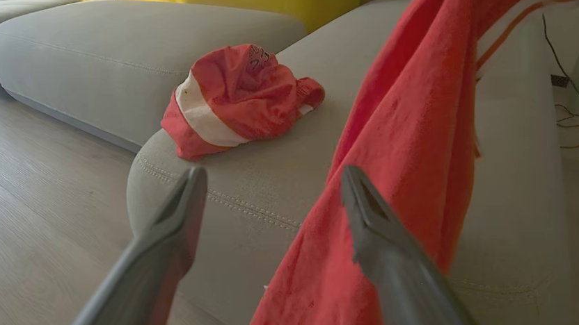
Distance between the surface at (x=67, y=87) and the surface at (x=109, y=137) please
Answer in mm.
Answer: 191 mm
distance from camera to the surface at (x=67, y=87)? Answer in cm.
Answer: 99.1 cm
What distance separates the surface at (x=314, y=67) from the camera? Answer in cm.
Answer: 63.6 cm
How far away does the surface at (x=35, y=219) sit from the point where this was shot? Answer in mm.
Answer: 880 mm
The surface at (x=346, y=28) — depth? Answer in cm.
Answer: 85.3 cm
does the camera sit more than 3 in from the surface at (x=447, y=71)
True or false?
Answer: true
